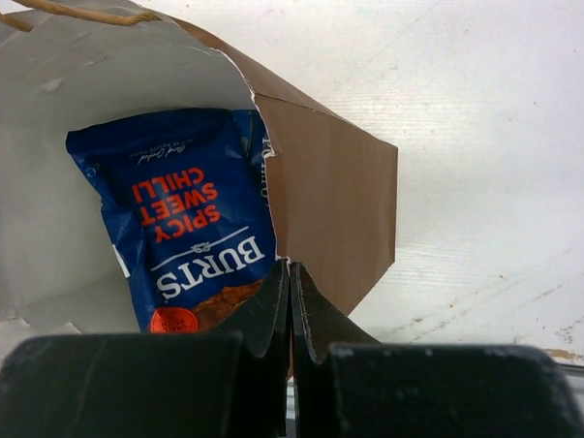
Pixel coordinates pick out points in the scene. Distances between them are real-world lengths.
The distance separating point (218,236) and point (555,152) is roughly 33.7 cm.
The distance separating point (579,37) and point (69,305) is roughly 49.5 cm.
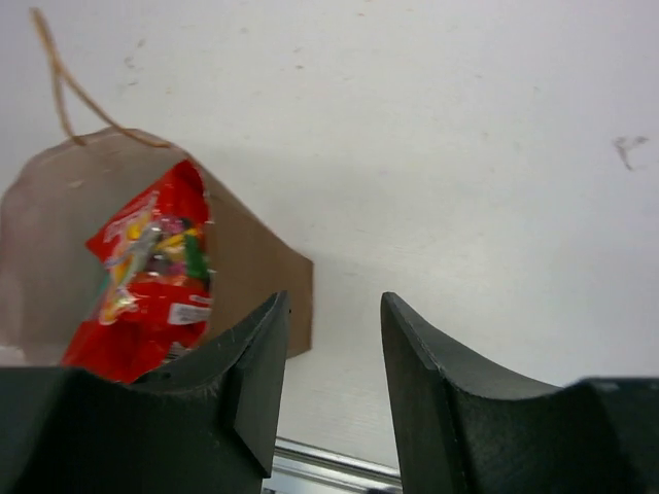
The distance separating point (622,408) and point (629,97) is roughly 63.0 cm.
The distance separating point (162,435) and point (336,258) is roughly 47.1 cm.
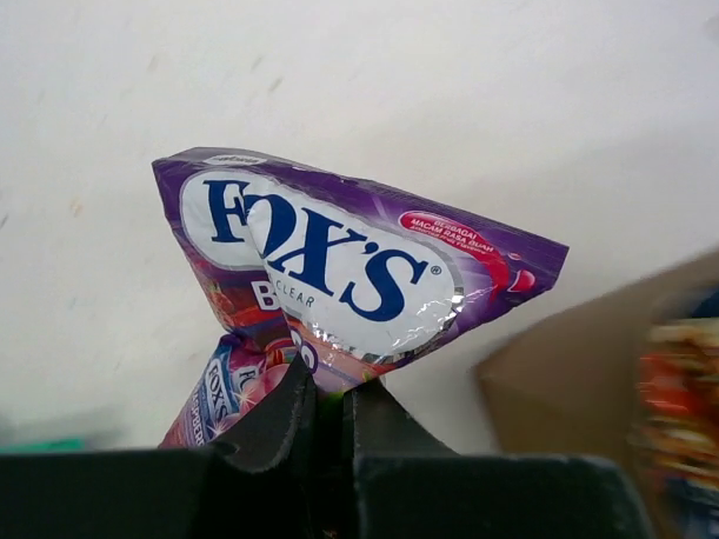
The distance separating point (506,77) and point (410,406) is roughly 30.8 cm.
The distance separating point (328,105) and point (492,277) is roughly 33.7 cm.
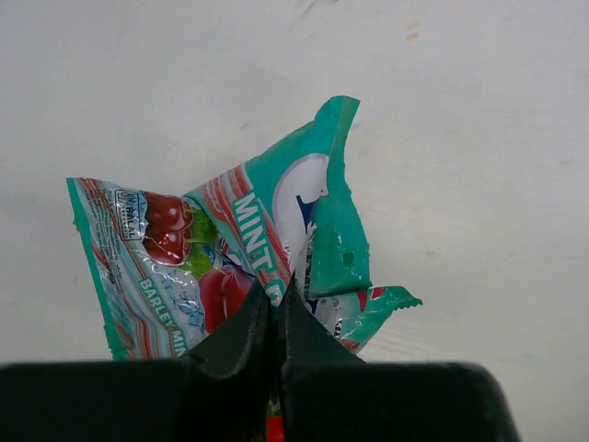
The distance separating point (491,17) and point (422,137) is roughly 9.9 cm.
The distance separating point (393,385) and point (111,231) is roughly 13.6 cm.
